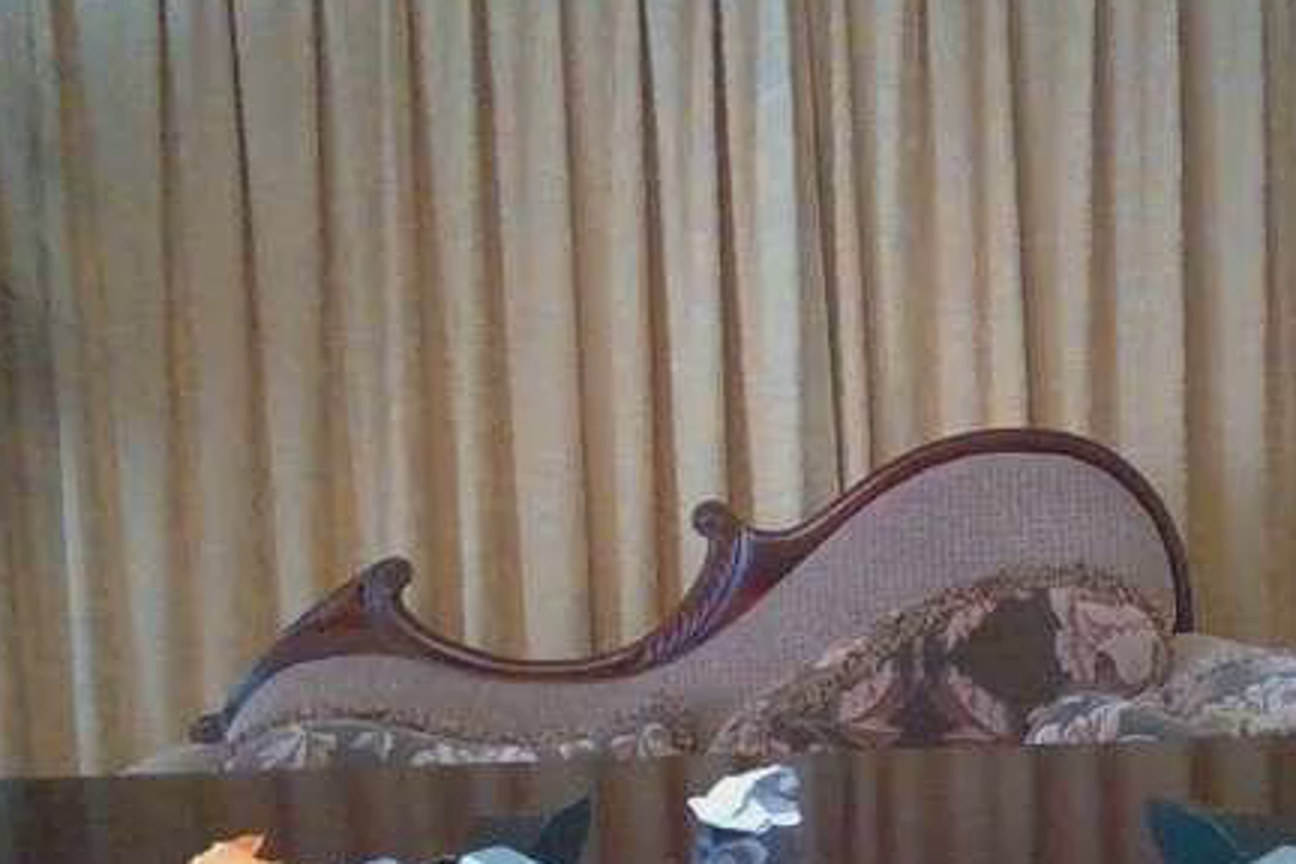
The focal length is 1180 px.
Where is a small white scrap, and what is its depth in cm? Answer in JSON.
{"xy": [751, 802], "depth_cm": 64.8}
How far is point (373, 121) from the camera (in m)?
2.474
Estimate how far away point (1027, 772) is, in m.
0.764
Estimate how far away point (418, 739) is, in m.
1.786
